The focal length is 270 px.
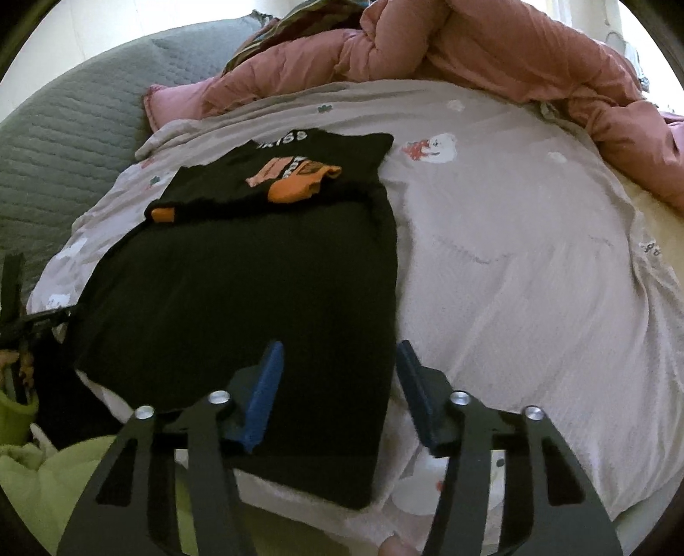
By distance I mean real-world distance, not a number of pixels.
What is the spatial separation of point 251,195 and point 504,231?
0.837 feet

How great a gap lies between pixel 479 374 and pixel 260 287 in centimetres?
16.0

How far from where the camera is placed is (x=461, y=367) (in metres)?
0.133

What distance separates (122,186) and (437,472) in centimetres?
85.7

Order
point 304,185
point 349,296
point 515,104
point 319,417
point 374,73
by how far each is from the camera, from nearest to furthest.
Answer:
point 319,417 < point 349,296 < point 304,185 < point 515,104 < point 374,73

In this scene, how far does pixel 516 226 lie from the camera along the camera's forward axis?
0.660 feet

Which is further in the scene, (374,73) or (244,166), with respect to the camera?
(374,73)

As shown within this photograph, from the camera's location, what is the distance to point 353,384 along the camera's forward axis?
0.454 ft

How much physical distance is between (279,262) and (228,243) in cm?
7.0

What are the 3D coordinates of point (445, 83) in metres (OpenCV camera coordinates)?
(0.245, -0.460, 0.463)

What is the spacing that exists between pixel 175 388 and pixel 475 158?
0.412 m

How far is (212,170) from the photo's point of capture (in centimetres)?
40.3

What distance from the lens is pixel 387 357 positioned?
0.143 meters

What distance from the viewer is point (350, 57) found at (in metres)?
0.480

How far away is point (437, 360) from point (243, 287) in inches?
5.84

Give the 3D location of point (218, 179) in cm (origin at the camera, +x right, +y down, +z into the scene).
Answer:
(-19.1, -15.4, 35.9)

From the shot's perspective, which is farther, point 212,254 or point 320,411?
point 212,254

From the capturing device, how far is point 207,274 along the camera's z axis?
0.213 m

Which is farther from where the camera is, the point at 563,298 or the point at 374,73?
the point at 374,73

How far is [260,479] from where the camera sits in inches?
4.79

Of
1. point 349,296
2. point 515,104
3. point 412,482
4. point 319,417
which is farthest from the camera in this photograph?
point 515,104

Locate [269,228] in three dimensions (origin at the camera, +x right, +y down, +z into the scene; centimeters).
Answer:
(-6.9, -4.7, 24.1)

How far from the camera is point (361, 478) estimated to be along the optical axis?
4.19 inches
